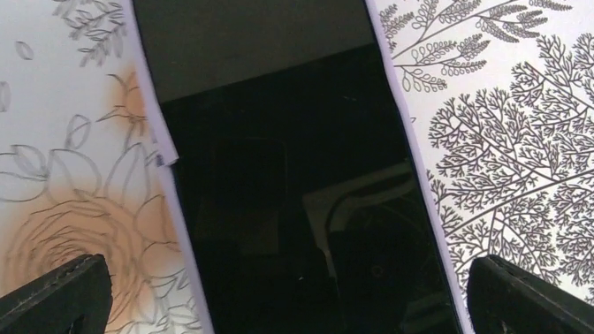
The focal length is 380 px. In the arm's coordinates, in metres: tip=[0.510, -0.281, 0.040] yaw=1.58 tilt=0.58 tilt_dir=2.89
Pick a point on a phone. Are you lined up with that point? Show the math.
Phone: pixel (295, 182)
Where the gripper would land: (281, 263)
Error right in the picture ~ 0.004 m
Error up in the picture ~ 0.023 m
Picture right, in the arm's axes = (cos(yaw), sin(yaw)) = (cos(1.58), sin(1.58)) = (-0.009, 1.000)
Picture up, in the arm's axes = (-sin(yaw), cos(yaw)) = (-1.000, -0.009)
Move = error right * picture right + error up * picture up = 0.004 * (-0.009, 1.000) + 0.023 * (-1.000, -0.009) = (-0.023, 0.004) m
Goal = tip + move = (0.510, -0.281) + (-0.023, 0.004) = (0.487, -0.277) m
Distance to move = sqrt((-0.023)**2 + 0.004**2) = 0.023 m
Lined up (within 0.02 m)? 0.023 >= 0.02, so no
